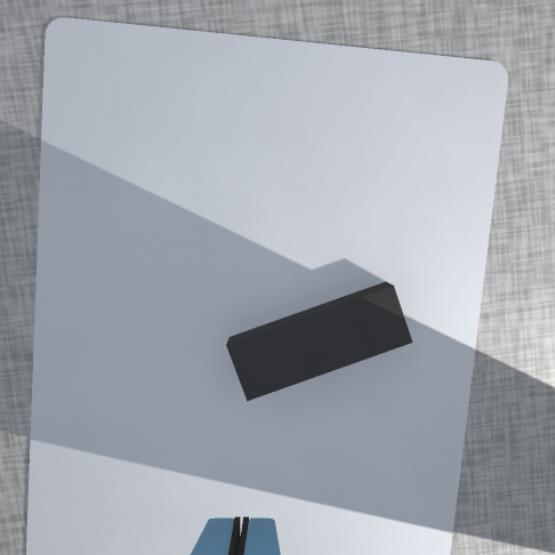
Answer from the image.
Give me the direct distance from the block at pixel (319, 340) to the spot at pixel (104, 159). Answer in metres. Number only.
0.159

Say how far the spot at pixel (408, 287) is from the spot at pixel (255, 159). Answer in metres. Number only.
0.117

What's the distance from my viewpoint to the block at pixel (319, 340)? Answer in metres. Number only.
0.268

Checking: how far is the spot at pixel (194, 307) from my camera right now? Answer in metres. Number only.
0.284

